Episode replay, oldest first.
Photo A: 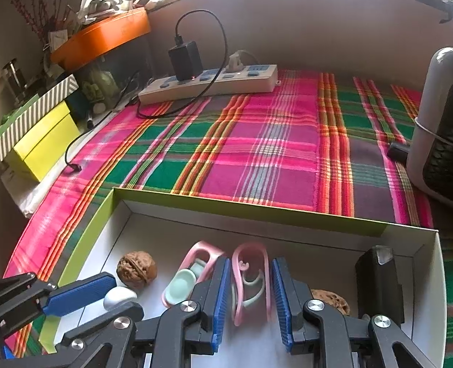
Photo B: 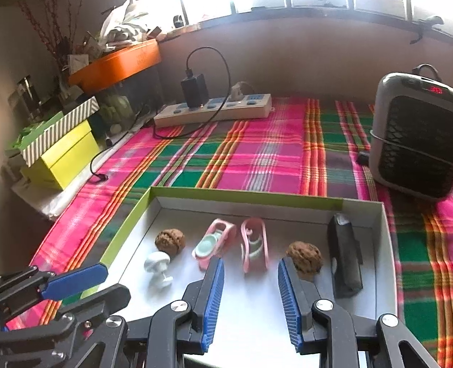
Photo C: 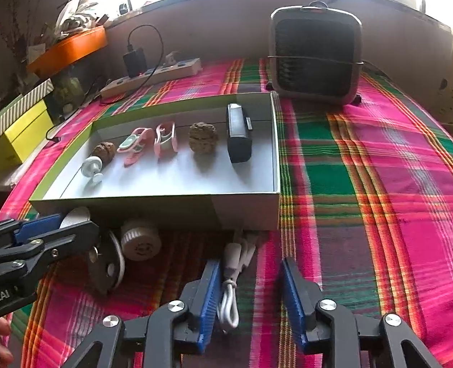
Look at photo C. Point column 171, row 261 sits 137 millimeters from the camera.
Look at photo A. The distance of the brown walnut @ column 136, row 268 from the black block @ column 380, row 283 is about 145 millimeters.
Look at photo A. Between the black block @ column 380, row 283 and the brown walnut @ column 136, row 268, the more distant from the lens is the brown walnut.
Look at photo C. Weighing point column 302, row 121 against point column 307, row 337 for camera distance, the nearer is point column 307, row 337.
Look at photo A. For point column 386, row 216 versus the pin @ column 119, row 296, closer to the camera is the pin @ column 119, row 296.
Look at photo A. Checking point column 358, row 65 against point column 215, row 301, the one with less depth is point column 215, row 301.
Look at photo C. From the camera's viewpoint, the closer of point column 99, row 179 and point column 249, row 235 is point column 249, row 235.
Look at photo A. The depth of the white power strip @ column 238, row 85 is 320 millimeters.
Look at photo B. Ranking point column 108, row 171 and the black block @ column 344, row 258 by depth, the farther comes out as point column 108, row 171.
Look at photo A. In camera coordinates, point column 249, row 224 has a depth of 142 millimeters.
